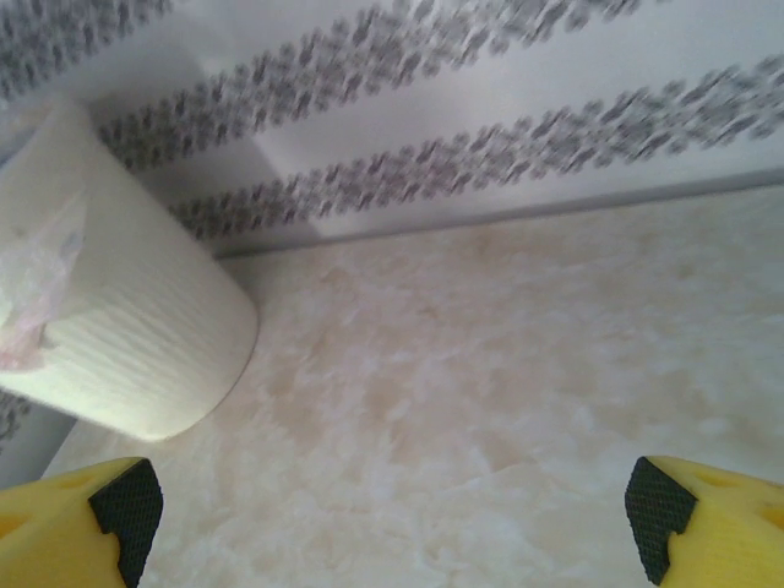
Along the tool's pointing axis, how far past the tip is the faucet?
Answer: No faucet visible.
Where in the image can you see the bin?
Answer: (124,332)
